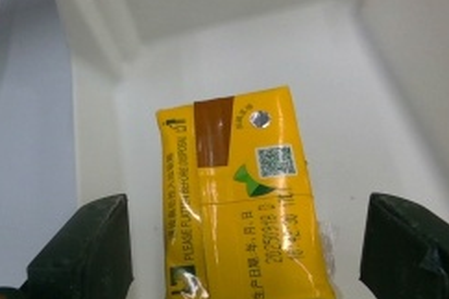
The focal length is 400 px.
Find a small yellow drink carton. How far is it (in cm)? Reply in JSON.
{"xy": [248, 288], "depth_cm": 9.3}
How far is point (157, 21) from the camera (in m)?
0.27
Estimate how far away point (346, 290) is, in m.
0.19
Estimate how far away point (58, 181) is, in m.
0.25
